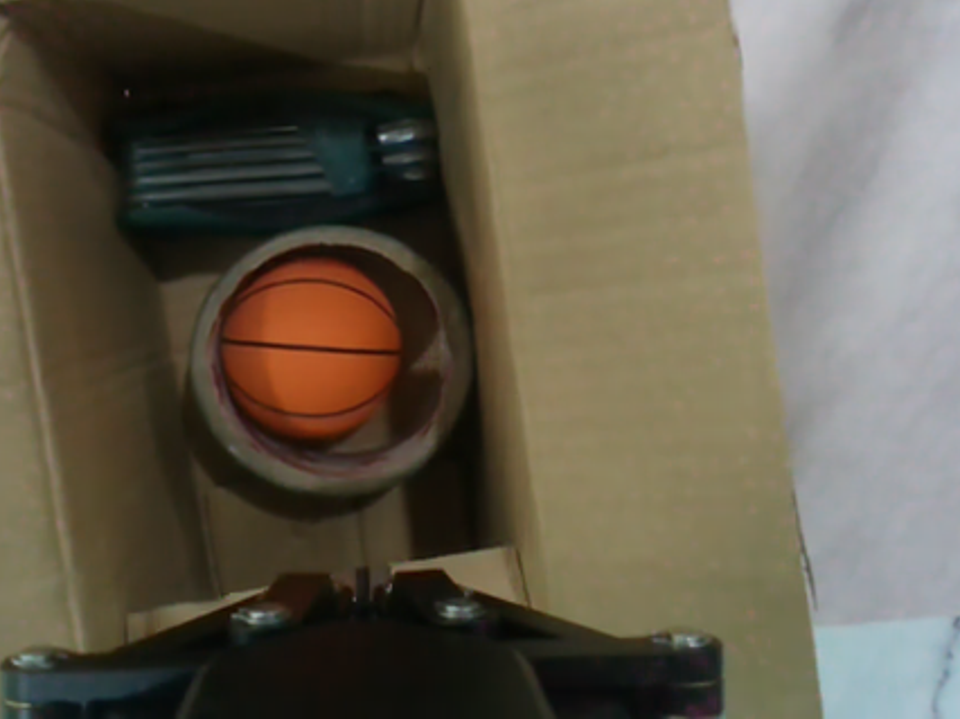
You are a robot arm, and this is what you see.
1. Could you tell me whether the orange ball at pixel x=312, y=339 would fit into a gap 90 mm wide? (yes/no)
yes
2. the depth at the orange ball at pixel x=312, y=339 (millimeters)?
317 mm
